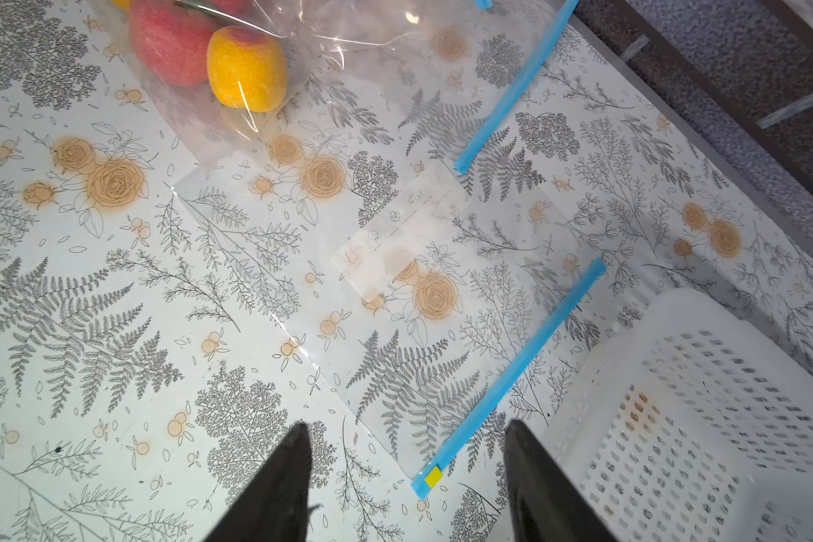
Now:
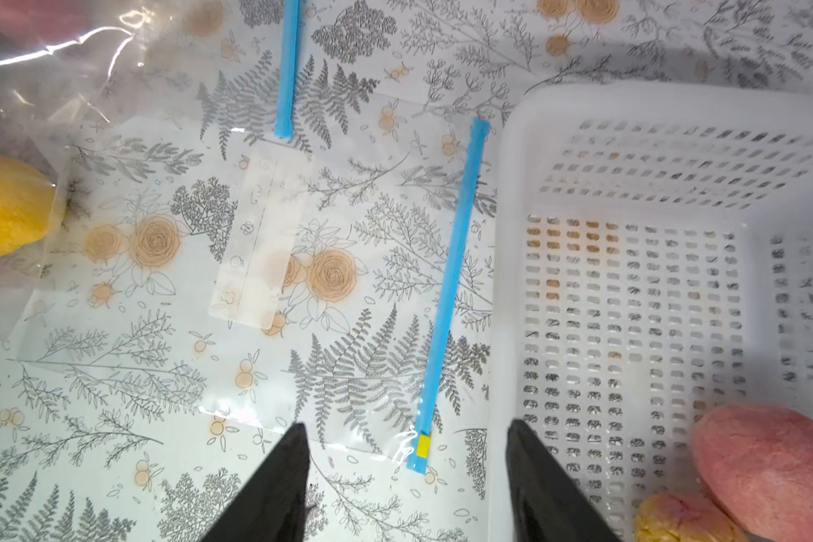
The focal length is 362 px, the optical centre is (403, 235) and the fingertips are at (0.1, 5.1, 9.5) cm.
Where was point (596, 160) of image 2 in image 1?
[682, 358]
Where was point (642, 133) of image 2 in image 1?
[737, 366]
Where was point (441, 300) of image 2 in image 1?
[504, 374]
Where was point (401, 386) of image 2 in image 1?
[439, 418]
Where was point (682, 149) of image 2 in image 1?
[750, 396]
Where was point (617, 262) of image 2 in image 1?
[646, 439]
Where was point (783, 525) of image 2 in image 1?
out of view
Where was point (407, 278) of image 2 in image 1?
[488, 338]
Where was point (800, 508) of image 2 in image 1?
out of view
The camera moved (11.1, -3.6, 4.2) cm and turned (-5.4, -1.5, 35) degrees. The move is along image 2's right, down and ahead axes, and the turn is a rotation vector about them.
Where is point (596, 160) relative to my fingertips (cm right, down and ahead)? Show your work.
Same point in image 1: (682, 358)
Lens distortion: small
Without the rotation = (682, 358) rotated by (5.4, 1.5, -35) degrees = (706, 139)
Shift in x = 706 - 596 = 110 px
Pixels from centre = 706 - 403 = 303 px
Depth = (focal length · move right - pixels from centre · move ahead) / shift = (362 · 11.1 - 303 · 4.2) / 110 = (4018.2 - 1272.6) / 110 = 2745.6 / 110 = 25.0 cm
Right of the camera ≈ 13.3 cm
Down from the camera ≈ -4.9 cm
From the fingertips = (right, down, depth) - fingertips = (13.3, -4.9, 25.0) - (0.1, 5.1, 9.5) = (13.2, -10.0, 15.5) cm
Between the fingers? no
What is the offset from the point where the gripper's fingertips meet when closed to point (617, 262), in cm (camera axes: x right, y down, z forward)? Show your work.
Same point in image 1: (646, 439)
Lens distortion: small, but non-square pixels can throw off triangulation
Depth ≈ 29.8 cm
Right of the camera ≈ 17.6 cm
Down from the camera ≈ 2.0 cm
From the fingertips = (right, down, depth) - fingertips = (17.6, 2.0, 29.8) - (0.1, 5.1, 9.5) = (17.5, -3.1, 20.3) cm
Between the fingers? no
